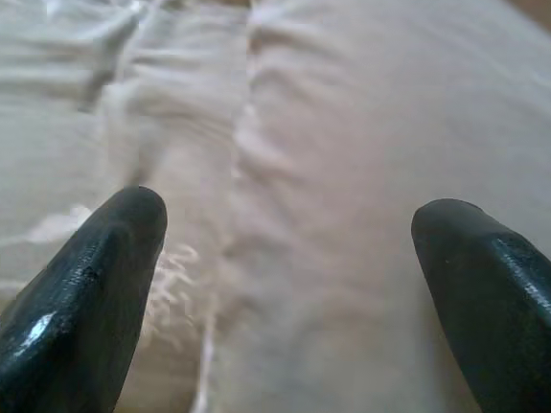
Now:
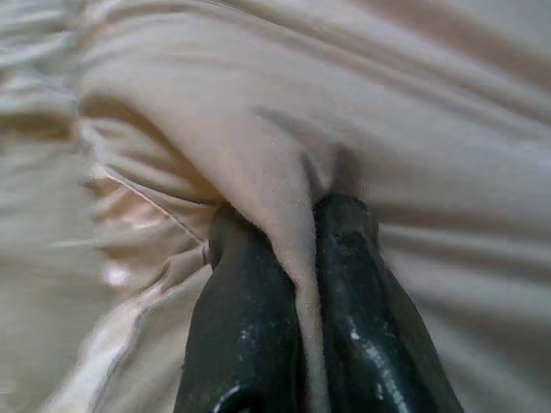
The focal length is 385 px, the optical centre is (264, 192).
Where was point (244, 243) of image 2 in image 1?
moved
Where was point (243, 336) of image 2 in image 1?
moved
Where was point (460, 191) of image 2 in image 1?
out of view
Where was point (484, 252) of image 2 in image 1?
out of view
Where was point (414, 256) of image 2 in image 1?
out of view
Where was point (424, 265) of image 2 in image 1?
out of view
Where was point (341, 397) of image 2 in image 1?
on the gripper
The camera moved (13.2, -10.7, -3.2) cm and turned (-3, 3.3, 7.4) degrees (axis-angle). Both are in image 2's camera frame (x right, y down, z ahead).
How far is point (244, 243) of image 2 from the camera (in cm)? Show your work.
In image 1: it moved, so can't triangulate
Depth by eye ≈ 6.4 cm
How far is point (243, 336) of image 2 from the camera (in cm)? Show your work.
In image 1: it moved, so can't triangulate
Depth by eye ≈ 5.3 cm
